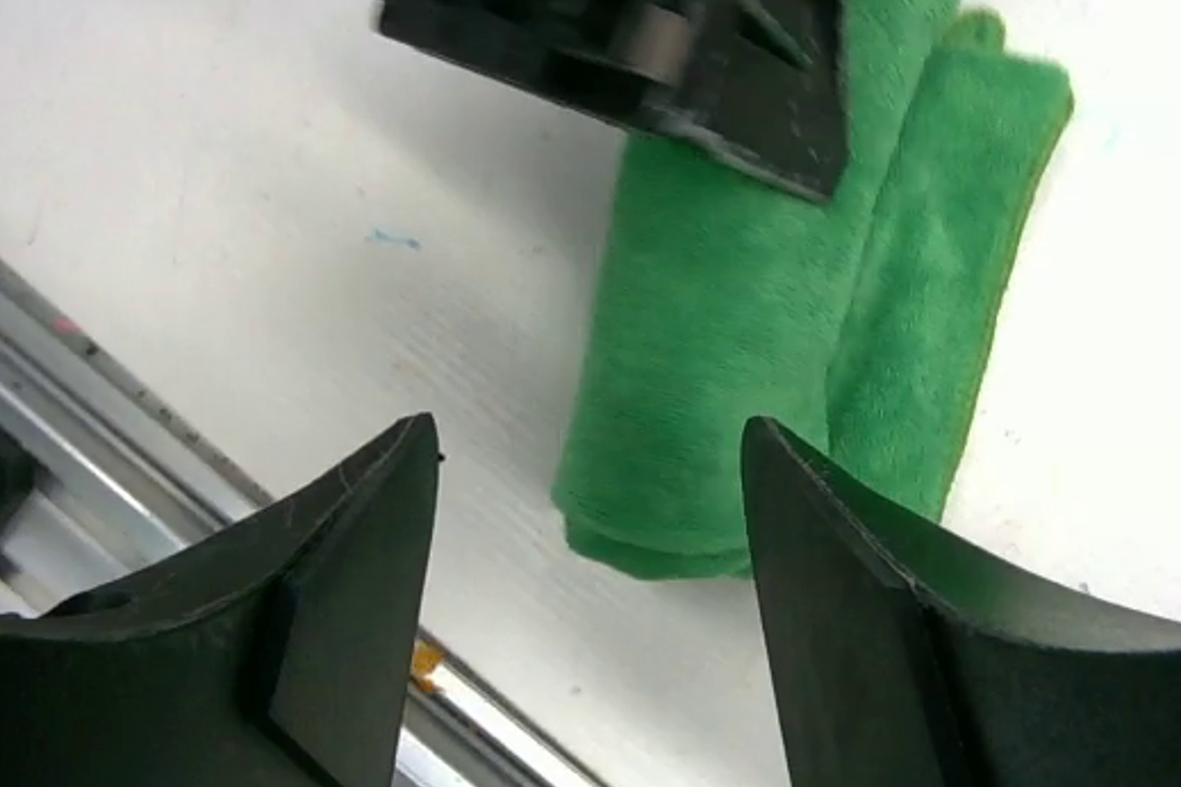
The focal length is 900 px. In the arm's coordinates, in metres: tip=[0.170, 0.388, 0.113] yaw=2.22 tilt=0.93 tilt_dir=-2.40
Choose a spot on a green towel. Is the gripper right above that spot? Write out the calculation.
Green towel: pixel (752, 301)
Going straight down, the gripper lands at: (618, 423)
Offset right in the image ~ 0.030 m
Offset up in the image ~ 0.026 m
Image right, in the arm's axes = (cos(yaw), sin(yaw)) = (cos(2.22), sin(2.22)) = (-0.605, 0.797)
Image up, in the arm's axes = (-sin(yaw), cos(yaw)) = (-0.797, -0.605)
Move = offset right * image right + offset up * image up = 0.030 * (-0.605, 0.797) + 0.026 * (-0.797, -0.605) = (-0.039, 0.008) m
Goal = tip + move = (0.170, 0.388) + (-0.039, 0.008) = (0.131, 0.396) m
Distance to move = sqrt((-0.039)**2 + 0.008**2) = 0.040 m
Lined up (within 0.02 m)? 0.040 >= 0.02, so no
